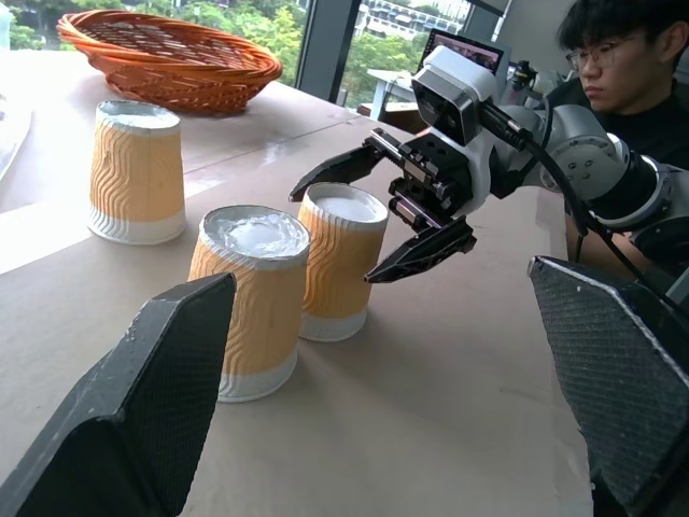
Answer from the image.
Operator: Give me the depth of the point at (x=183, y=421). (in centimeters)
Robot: Approximately 7.1 cm.
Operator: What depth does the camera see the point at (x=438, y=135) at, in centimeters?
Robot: Approximately 27.3 cm.
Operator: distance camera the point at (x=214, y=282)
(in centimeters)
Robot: Approximately 9.2 cm.
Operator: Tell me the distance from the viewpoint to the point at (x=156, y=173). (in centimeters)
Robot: Approximately 27.8 cm.
